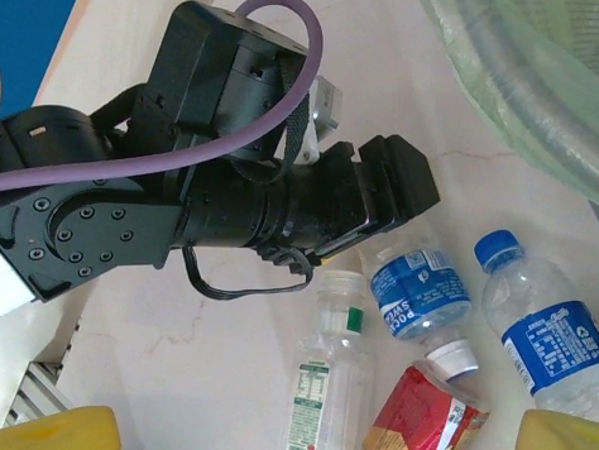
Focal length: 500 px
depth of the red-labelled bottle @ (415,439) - 12.3 in
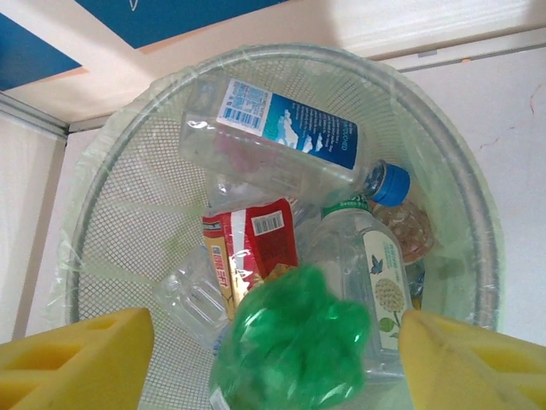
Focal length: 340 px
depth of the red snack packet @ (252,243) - 8.3 in
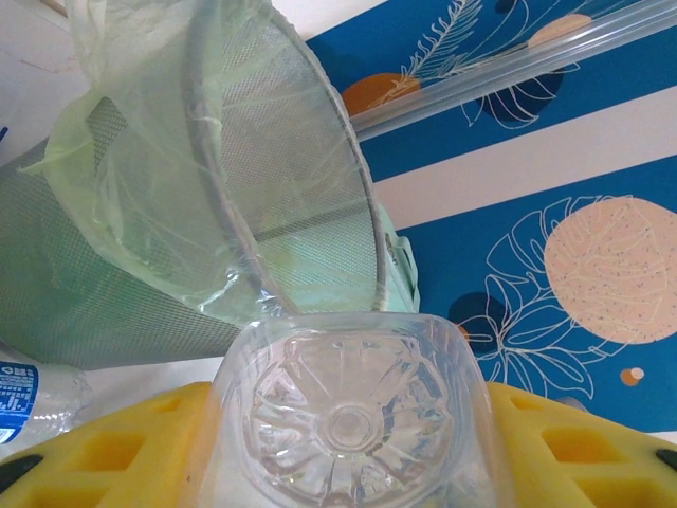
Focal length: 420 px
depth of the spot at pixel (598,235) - 27.3 in
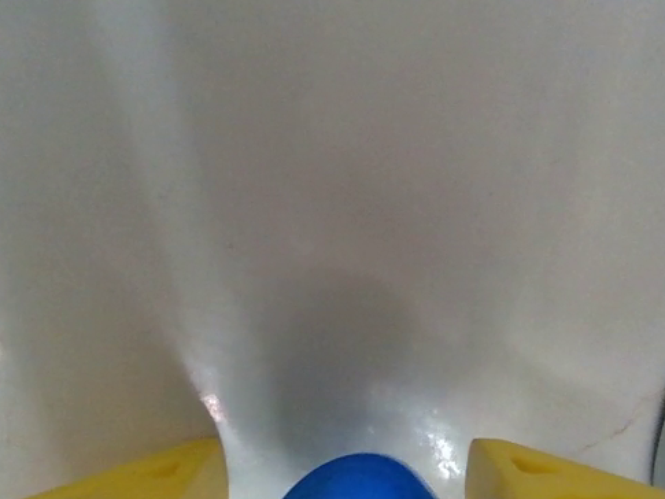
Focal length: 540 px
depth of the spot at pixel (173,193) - 2.7 in
